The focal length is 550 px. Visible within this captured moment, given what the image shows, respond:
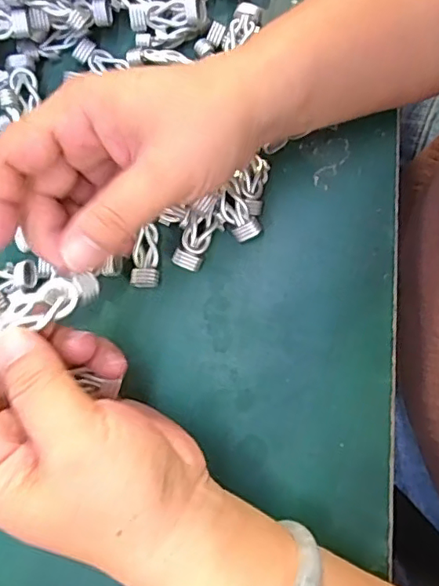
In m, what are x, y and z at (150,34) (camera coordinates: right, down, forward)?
(-0.039, -0.150, 0.302)

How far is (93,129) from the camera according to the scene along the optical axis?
0.21 meters

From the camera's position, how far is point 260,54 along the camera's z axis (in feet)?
0.73

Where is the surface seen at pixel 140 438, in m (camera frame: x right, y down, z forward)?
(-0.027, 0.050, 0.207)

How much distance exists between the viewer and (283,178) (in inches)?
11.82

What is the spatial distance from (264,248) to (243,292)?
2.6 cm

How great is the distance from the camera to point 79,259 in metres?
0.22

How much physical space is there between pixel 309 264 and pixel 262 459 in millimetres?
102

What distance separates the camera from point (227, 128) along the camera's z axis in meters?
0.21

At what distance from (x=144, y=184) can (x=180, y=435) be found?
0.11 meters

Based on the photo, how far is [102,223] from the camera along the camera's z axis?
21.2 centimetres

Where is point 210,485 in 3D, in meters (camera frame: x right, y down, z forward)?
(-0.003, 0.076, 0.236)

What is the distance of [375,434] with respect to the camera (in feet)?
0.93

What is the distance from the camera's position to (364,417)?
286 millimetres

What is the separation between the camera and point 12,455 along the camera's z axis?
212 millimetres

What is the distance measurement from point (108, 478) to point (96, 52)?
23.7 centimetres
